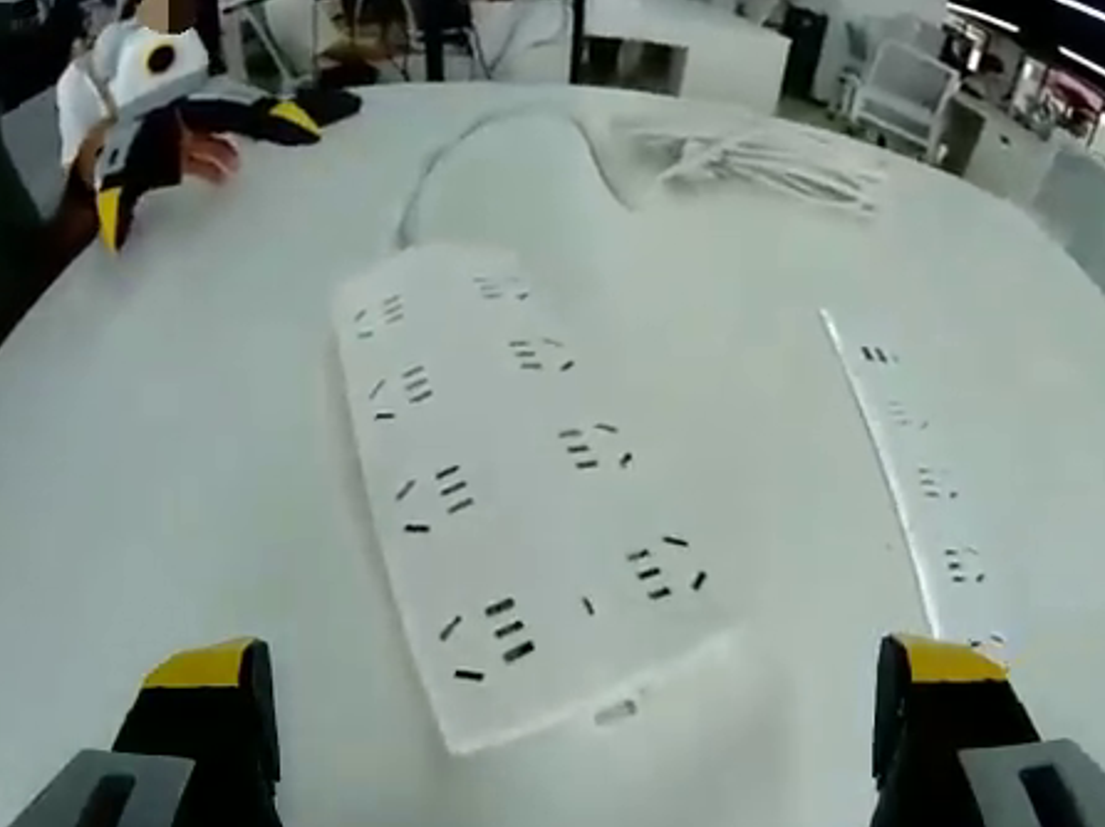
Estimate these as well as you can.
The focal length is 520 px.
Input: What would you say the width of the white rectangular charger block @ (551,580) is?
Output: 8.4 centimetres
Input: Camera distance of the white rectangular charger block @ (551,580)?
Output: It's about 12.9 centimetres away.
